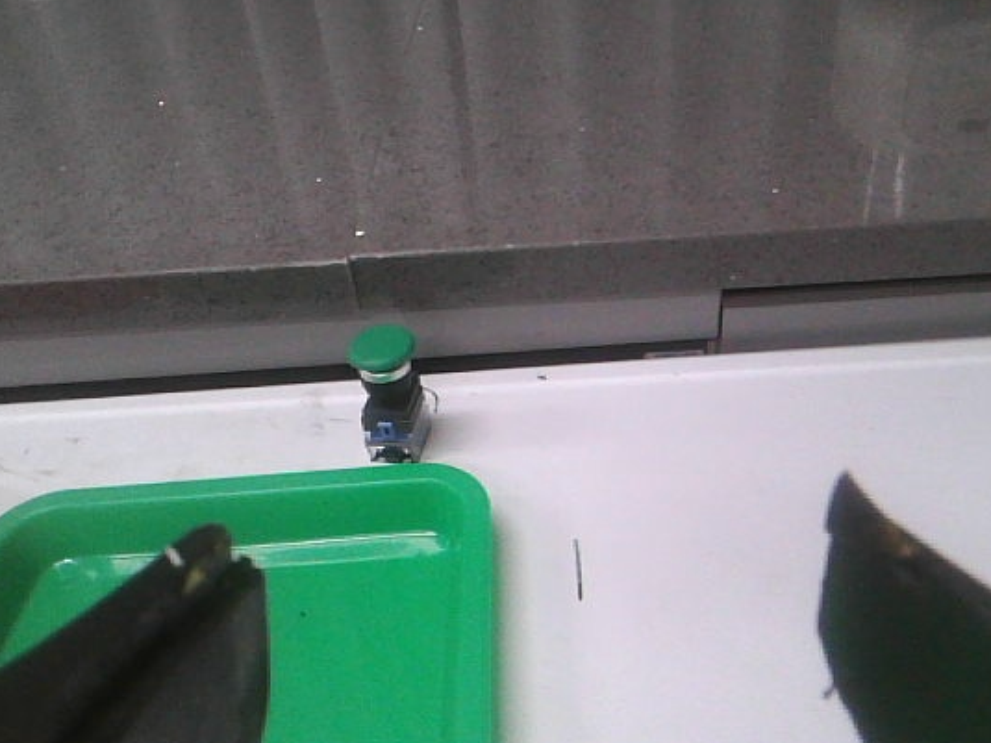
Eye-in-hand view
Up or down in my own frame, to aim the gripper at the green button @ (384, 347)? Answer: down
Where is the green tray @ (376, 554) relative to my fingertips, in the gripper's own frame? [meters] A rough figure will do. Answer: 0.08 to the left, 0.20 down, 0.30 forward
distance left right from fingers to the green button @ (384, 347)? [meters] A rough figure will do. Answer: 0.08 to the left
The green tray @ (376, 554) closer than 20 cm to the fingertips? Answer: No.
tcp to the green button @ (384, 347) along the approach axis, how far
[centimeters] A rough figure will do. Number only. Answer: 36
